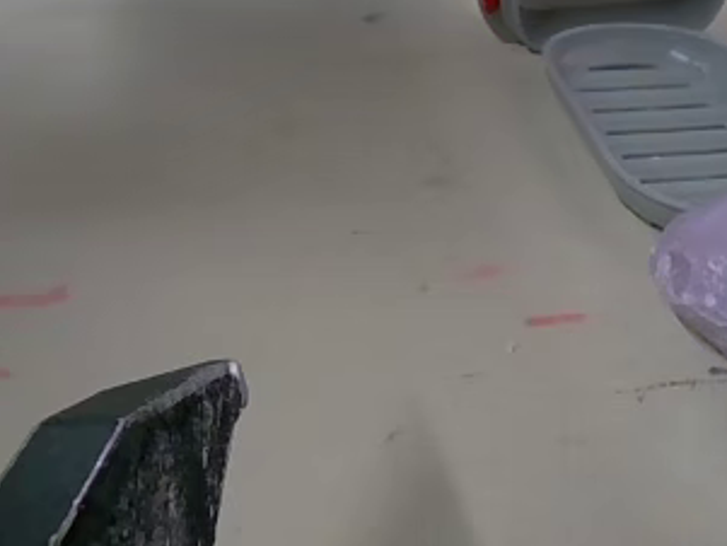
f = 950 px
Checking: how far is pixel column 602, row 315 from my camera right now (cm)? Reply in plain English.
From where the picture was taken, pixel column 602, row 315 is about 16.2 centimetres away.

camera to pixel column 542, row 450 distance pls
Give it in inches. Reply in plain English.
Pixel column 542, row 450 lies at roughly 5.3 inches from the camera.

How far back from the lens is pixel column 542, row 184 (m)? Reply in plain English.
The depth of pixel column 542, row 184 is 0.202 metres.

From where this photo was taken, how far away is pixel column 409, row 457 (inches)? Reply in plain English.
Pixel column 409, row 457 is at a depth of 5.3 inches.

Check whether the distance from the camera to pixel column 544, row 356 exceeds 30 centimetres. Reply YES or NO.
NO

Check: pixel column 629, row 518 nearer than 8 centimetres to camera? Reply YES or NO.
NO

